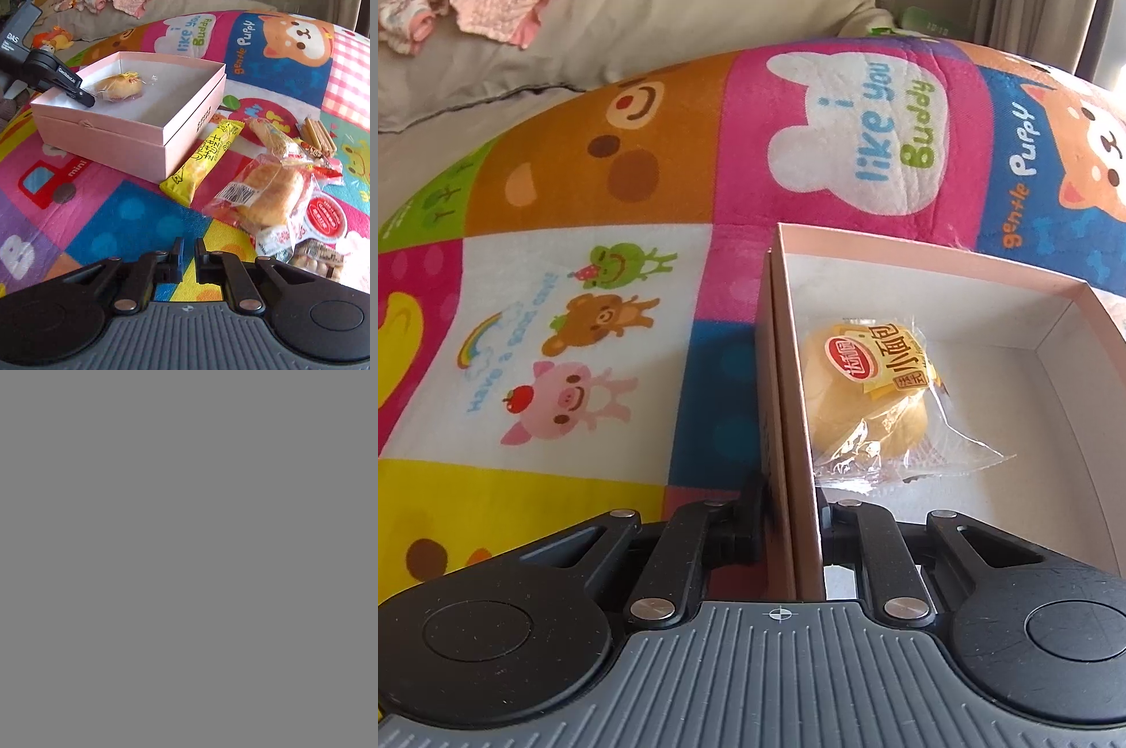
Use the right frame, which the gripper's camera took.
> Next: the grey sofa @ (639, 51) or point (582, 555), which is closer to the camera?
Point (582, 555).
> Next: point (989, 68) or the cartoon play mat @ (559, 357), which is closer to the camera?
The cartoon play mat @ (559, 357).
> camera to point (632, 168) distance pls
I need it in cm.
26.6 centimetres.
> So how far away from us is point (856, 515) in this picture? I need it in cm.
9.4 centimetres.
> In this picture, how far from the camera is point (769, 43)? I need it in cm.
65.3 centimetres.
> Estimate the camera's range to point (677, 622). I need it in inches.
2.3 inches.
